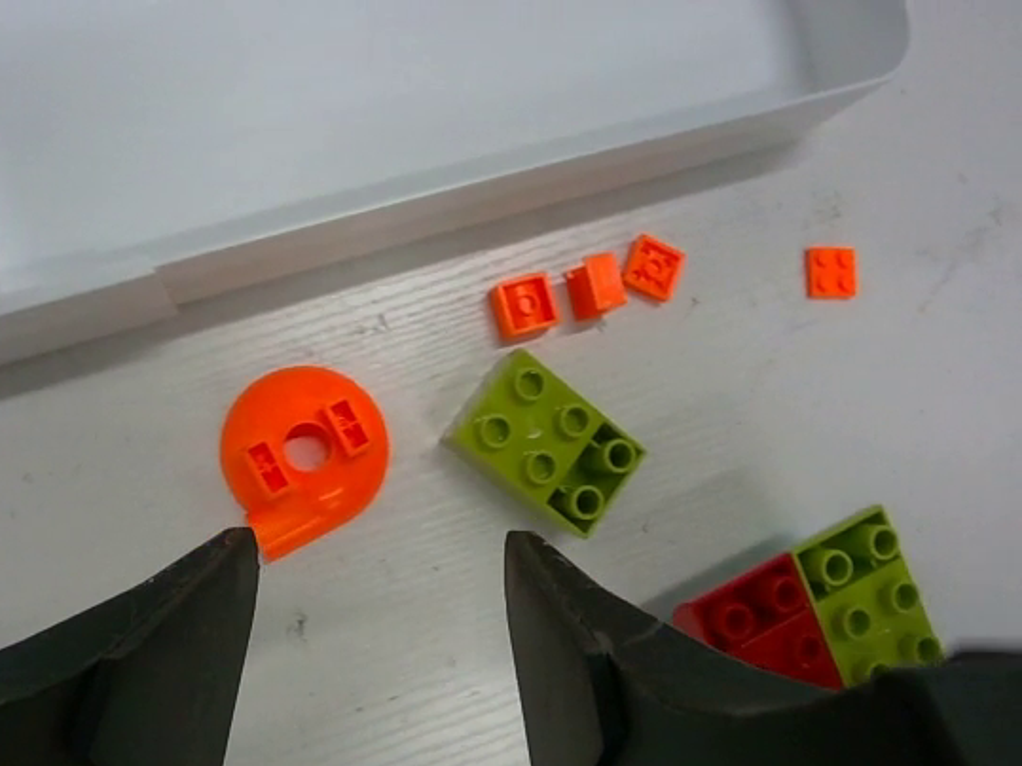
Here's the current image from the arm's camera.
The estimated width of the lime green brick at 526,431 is three centimetres.
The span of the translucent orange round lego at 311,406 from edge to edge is five centimetres.
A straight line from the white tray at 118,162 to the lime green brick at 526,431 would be thirteen centimetres long.
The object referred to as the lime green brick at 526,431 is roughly five centimetres long.
